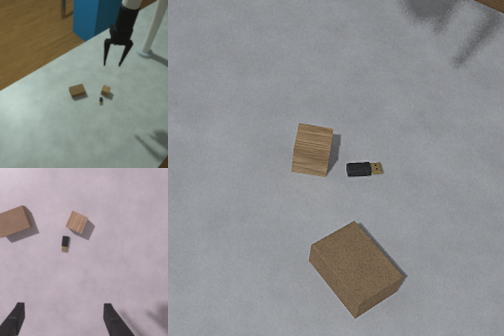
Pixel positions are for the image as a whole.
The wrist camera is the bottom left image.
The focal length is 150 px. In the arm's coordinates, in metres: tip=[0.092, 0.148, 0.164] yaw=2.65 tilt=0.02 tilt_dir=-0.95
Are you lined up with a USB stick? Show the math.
USB stick: pixel (65, 243)
Spot straight below the gripper: (66, 244)
Offset right in the picture ≈ -0.003 m
Offset up in the picture ≈ 0.002 m
Picture right, in the arm's axes = (cos(yaw), sin(yaw)) = (cos(2.65), sin(2.65)) = (-0.882, 0.472)
Picture up, in the arm's axes = (-sin(yaw), cos(yaw)) = (-0.472, -0.882)
Move = offset right * picture right + offset up * picture up = -0.003 * (-0.882, 0.472) + 0.002 * (-0.472, -0.882) = (0.002, -0.003) m
Goal = tip + move = (0.092, 0.148) + (0.002, -0.003) = (0.094, 0.145) m
Distance to move = sqrt(0.002^2 + (-0.003)^2) = 0.004 m
Lined up (within 0.02 m)? 0.004 < 0.02, so yes
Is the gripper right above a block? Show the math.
Block: pixel (77, 221)
Spot straight below the gripper: (66, 244)
Offset right in the picture ≈ 0.021 m
Offset up in the picture ≈ 0.051 m
Picture right, in the arm's axes = (cos(yaw), sin(yaw)) = (cos(2.65), sin(2.65)) = (-0.882, 0.472)
Picture up, in the arm's axes = (-sin(yaw), cos(yaw)) = (-0.472, -0.882)
Move = offset right * picture right + offset up * picture up = 0.021 * (-0.882, 0.472) + 0.051 * (-0.472, -0.882) = (-0.043, -0.035) m
Goal = tip + move = (0.092, 0.148) + (-0.043, -0.035) = (0.049, 0.113) m
Distance to move = sqrt((-0.043)^2 + (-0.035)^2) = 0.055 m
Lined up (within 0.02 m)? 0.055 >= 0.02, so no
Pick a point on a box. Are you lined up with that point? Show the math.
Box: pixel (12, 221)
Spot straight below the gripper: (66, 244)
Offset right in the picture ≈ -0.114 m
Offset up in the picture ≈ 0.049 m
Picture right, in the arm's axes = (cos(yaw), sin(yaw)) = (cos(2.65), sin(2.65)) = (-0.882, 0.472)
Picture up, in the arm's axes = (-sin(yaw), cos(yaw)) = (-0.472, -0.882)
Move = offset right * picture right + offset up * picture up = -0.114 * (-0.882, 0.472) + 0.049 * (-0.472, -0.882) = (0.077, -0.097) m
Goal = tip + move = (0.092, 0.148) + (0.077, -0.097) = (0.169, 0.051) m
Distance to move = sqrt(0.077^2 + (-0.097)^2) = 0.124 m
Lined up (within 0.02 m)? 0.124 >= 0.02, so no
